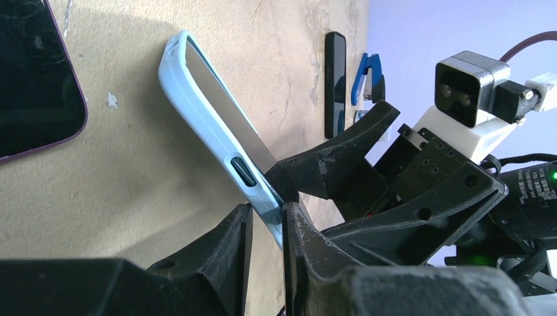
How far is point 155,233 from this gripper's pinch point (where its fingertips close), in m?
0.064

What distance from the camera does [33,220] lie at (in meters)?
0.103

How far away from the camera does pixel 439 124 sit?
22.0 centimetres

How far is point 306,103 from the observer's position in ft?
1.121

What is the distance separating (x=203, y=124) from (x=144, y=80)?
2.04 inches

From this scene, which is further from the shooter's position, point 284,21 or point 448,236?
point 284,21

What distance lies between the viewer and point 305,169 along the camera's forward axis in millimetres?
233

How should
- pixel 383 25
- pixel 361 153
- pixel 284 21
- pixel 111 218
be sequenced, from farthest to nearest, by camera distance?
pixel 383 25 > pixel 284 21 > pixel 361 153 > pixel 111 218

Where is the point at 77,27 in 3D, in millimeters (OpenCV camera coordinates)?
(-82, -53, 111)

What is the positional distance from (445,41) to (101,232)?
0.711 meters

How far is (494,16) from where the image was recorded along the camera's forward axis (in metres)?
0.563

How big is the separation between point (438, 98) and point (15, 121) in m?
0.245

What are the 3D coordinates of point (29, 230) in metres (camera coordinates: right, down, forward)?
(-0.093, 0.026, 0.102)

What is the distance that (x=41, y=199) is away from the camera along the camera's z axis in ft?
0.343

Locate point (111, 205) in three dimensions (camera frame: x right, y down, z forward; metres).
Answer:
(-0.079, 0.021, 0.130)

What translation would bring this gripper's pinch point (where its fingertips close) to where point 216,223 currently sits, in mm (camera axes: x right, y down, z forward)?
(-40, 20, 54)

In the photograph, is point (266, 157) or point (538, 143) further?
point (538, 143)

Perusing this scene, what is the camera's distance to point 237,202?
0.224 m

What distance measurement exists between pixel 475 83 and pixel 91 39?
212 millimetres

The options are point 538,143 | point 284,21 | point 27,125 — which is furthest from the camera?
point 538,143

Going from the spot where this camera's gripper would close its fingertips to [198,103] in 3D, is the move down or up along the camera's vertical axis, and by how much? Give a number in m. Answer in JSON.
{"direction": "up", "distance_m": 0.047}

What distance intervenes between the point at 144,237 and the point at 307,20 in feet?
0.927

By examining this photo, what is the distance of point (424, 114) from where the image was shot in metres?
0.233

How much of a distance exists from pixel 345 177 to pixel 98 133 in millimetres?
192

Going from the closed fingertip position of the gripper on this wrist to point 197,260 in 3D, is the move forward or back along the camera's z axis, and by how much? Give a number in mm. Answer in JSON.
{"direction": "back", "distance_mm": 73}

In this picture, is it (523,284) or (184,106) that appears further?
(523,284)

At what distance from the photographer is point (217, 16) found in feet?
0.606
